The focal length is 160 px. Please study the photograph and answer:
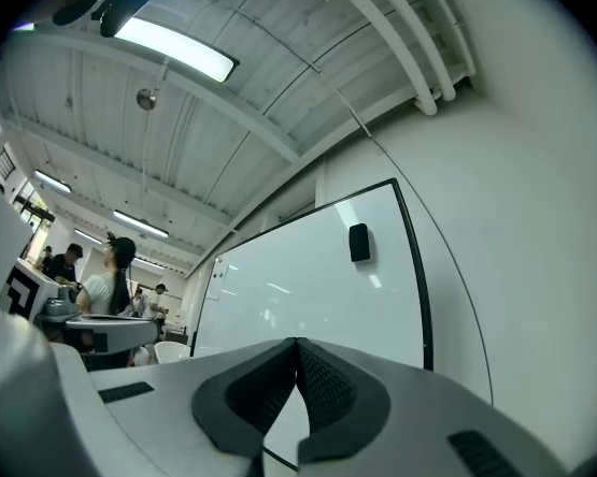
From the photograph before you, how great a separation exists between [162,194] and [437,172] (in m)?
3.066

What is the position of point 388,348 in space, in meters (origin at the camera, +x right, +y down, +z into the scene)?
(0.199, 0.236, 0.280)

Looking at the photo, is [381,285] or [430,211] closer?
[381,285]

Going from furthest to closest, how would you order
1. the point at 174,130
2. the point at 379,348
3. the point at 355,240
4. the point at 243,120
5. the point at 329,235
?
1. the point at 174,130
2. the point at 243,120
3. the point at 329,235
4. the point at 355,240
5. the point at 379,348

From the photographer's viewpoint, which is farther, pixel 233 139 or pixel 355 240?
pixel 233 139

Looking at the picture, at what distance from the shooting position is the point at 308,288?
0.499 meters

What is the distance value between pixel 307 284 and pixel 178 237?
4.343 m

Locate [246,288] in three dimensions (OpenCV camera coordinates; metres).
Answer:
(-0.239, 0.228, 0.707)

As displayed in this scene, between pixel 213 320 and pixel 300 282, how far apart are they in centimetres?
62.2

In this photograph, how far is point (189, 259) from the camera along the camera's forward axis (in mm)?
4796

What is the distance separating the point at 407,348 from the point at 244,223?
2.582 meters

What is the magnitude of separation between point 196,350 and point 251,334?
60.1 centimetres

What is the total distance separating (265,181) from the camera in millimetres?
2028

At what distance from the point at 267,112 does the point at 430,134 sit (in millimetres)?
1327

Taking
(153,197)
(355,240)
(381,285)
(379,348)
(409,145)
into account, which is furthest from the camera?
(153,197)

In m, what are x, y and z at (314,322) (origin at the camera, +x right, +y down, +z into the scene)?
(0.046, 0.241, 0.426)

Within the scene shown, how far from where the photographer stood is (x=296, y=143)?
5.085 feet

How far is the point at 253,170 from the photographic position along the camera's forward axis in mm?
1899

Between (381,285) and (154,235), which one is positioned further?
(154,235)

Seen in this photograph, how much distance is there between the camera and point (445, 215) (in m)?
0.583

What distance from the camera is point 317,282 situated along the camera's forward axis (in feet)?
1.599

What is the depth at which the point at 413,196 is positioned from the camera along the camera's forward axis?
2.439 feet

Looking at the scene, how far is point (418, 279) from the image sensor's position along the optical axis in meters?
0.310
